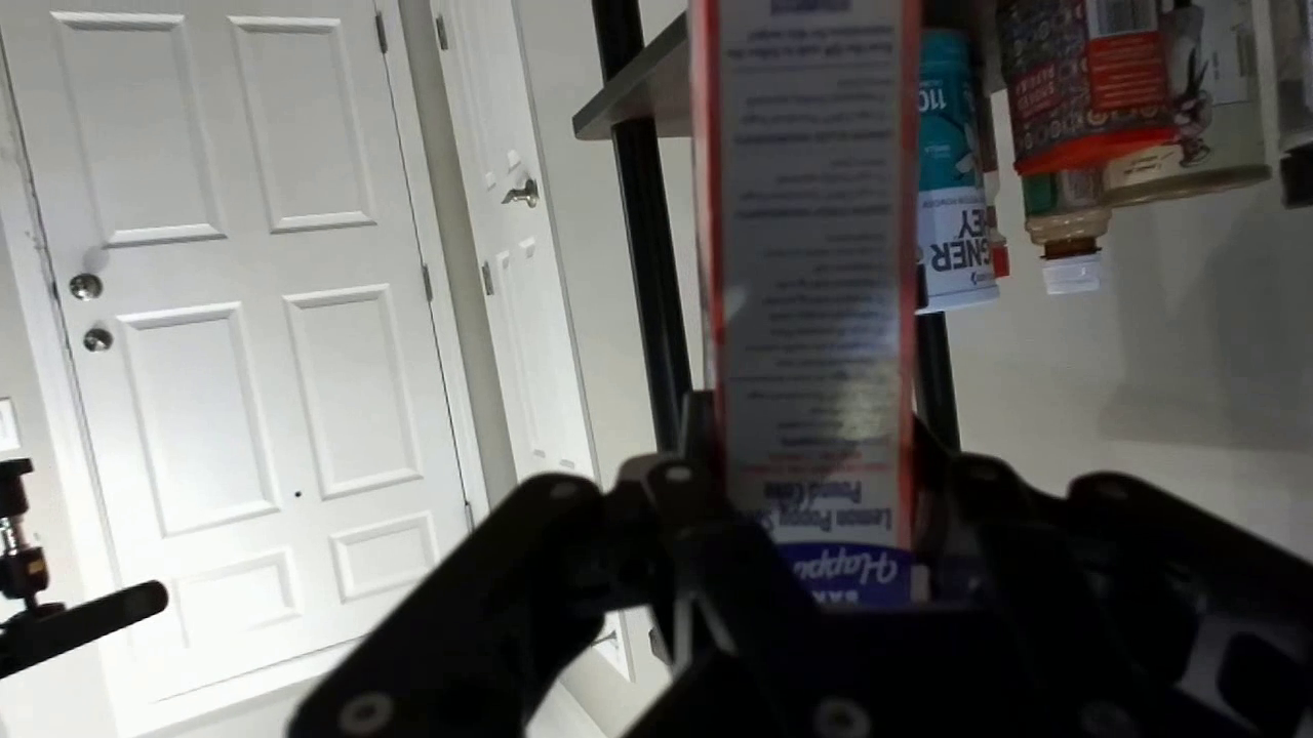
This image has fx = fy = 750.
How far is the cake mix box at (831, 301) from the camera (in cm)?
13.5
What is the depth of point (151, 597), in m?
0.61
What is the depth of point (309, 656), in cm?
217.2
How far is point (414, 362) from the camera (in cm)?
230.6
